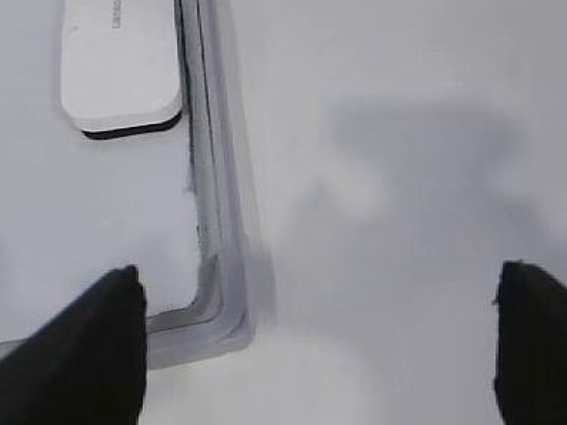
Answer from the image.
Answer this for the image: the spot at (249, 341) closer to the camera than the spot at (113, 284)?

Nope

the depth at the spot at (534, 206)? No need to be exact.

The distance between the lens and the spot at (534, 206) is 34 centimeters.

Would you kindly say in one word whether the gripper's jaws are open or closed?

Open

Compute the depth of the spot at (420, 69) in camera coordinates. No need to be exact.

The distance between the lens and the spot at (420, 69) is 39 centimeters.

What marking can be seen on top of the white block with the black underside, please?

Small printed lettering

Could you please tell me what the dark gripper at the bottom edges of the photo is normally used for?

It is normally used for grasping and holding objects.

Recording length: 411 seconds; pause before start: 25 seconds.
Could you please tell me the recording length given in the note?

The recording length is 411 seconds.

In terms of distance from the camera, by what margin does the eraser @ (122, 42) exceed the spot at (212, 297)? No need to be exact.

The depth of the eraser @ (122, 42) exceeds that of the spot at (212, 297) by 7 centimeters.

